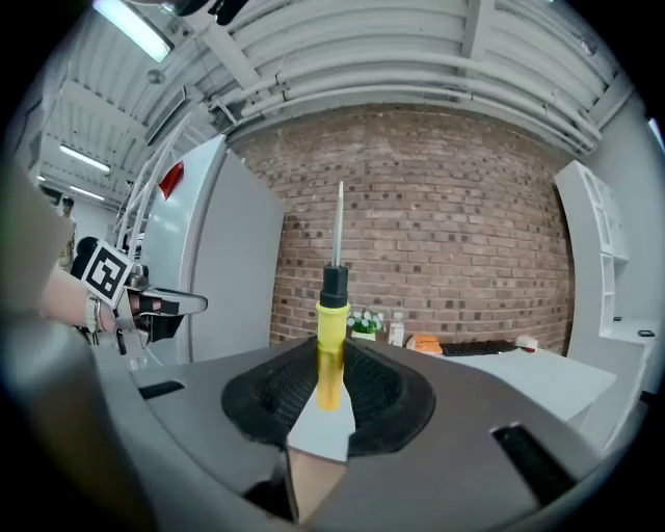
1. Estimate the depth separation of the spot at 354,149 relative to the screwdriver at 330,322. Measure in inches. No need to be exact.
33
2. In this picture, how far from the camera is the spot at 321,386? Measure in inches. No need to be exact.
4
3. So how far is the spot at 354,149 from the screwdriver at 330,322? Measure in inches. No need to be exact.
47
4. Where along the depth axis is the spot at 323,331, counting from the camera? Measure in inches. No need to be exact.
4
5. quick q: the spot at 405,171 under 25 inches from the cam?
Nope.
